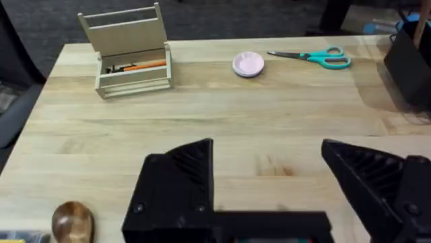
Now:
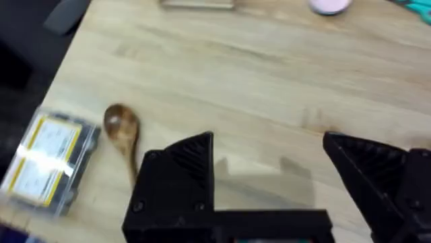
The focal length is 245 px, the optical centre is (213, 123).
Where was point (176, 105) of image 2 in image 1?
[132, 187]
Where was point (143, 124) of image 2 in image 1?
[98, 218]
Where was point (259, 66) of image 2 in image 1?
[205, 130]
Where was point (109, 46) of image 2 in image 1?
[54, 146]
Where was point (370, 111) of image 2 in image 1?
[311, 145]
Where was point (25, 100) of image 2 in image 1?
out of view
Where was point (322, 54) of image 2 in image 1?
[256, 108]
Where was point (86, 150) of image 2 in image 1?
out of view
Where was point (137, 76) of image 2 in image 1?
[87, 168]
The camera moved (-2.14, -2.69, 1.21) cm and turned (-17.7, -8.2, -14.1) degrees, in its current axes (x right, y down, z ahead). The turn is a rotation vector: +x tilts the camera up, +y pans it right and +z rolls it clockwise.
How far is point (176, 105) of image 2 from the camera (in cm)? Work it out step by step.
Match in image 1: (132, 187)
Lens distortion: small
Corrected for the turn = (132, 187) rotated by (17.7, 8.2, 14.1) degrees = (167, 93)
Shift in y = 93 − 105 = -12 px
Pixels from centre = 93 − 123 = -30 px
Depth = (focal length × move down − pixels from centre × move ahead) / shift = (245 × (-2.69) − (-30) × 1.21) / (-12) = (-659.05 − (-36.3)) / (-12) = -622.75 / (-12) = 51.9 cm
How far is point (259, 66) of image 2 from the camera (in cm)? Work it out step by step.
Match in image 1: (205, 130)
Lens distortion: small
Corrected for the turn = (205, 130) rotated by (17.7, 8.2, 14.1) degrees = (249, 55)
Shift in y = 55 − 66 = -11 px
Pixels from centre = 55 − 123 = -68 px
Depth = (focal length × move down − pixels from centre × move ahead) / shift = (245 × (-2.69) − (-68) × 1.21) / (-11) = (-659.05 − (-82.28)) / (-11) = -576.77 / (-11) = 52.4 cm
